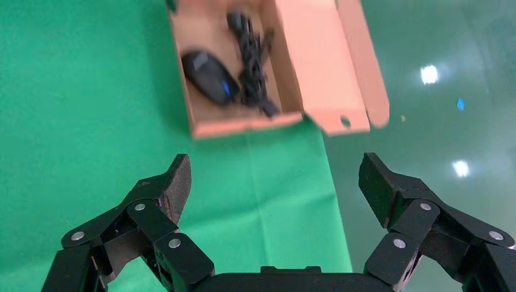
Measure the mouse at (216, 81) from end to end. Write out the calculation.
True size ≈ 10.3 cm
Edge pixels: (185, 53), (234, 98)
Apparent size = sqrt((234 - 185)^2 + (98 - 53)^2) = 67 px
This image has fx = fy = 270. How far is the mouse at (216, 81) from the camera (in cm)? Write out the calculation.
Distance = focal length * true size / apparent size = 270 * 10.3 / 67 = 41.5 cm
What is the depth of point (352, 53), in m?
0.56
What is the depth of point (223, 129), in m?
0.38
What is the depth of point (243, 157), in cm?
43.9
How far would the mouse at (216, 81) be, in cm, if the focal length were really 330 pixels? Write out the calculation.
Distance = focal length * true size / apparent size = 330 * 10.3 / 67 = 50.7 cm
